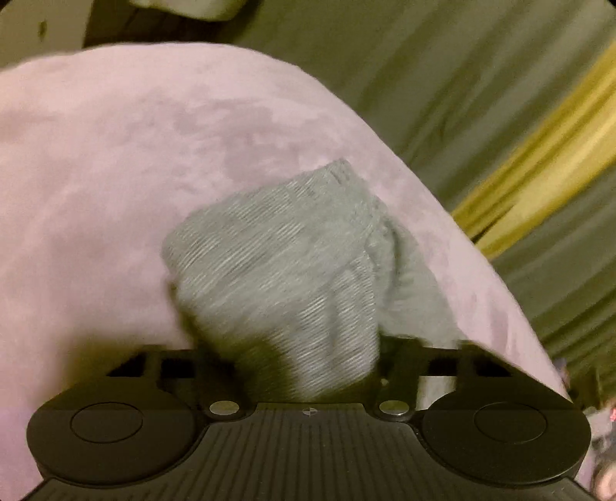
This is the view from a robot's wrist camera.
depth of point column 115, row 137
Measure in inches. about 5.6 in
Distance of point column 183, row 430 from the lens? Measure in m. about 0.050 m
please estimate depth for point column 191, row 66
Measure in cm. about 21.9 cm
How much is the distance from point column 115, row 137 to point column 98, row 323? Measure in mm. about 120 mm
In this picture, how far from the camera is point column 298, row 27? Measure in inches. about 33.7 in
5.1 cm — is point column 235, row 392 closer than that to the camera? no
